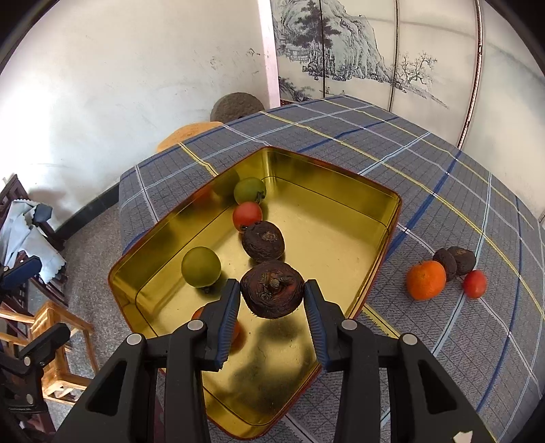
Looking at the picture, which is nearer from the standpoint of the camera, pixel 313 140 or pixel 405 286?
pixel 405 286

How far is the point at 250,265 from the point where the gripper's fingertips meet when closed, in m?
0.071

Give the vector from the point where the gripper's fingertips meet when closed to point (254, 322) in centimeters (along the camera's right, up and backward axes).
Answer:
(-1.5, -3.8, -3.2)

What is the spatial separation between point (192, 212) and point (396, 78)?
115.6 cm

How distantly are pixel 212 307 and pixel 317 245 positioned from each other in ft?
0.453

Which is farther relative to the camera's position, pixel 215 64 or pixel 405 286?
pixel 215 64

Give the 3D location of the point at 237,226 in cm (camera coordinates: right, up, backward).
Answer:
(-3.4, 0.5, -20.7)

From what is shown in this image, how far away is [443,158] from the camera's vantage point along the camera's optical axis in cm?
31.0

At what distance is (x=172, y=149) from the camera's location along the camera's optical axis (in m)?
0.386

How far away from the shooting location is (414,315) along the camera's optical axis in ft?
0.478

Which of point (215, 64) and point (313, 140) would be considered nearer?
point (313, 140)

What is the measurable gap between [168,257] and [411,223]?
0.281 meters

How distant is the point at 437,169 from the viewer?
0.283 metres

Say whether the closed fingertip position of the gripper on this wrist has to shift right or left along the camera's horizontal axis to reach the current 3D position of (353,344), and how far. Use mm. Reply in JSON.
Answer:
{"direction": "right", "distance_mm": 29}

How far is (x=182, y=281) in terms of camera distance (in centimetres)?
18.9

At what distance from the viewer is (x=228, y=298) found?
0.320 feet

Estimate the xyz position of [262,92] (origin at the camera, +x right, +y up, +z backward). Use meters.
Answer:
(-0.076, 1.181, -1.502)

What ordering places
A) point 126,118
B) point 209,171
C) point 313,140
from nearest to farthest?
point 209,171 → point 313,140 → point 126,118

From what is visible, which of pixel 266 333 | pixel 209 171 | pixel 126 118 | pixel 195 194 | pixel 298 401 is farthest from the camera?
pixel 126 118

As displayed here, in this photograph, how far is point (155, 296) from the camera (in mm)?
179

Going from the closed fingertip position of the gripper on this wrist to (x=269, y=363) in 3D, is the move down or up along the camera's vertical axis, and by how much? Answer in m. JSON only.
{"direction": "down", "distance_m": 0.065}

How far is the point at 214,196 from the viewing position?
22.0 cm

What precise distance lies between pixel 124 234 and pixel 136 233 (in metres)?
0.026

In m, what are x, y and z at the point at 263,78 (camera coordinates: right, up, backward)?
(-0.064, 1.277, -1.415)

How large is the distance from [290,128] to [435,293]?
1.248 feet

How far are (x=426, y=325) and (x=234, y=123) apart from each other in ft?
1.651

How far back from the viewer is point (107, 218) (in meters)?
1.251
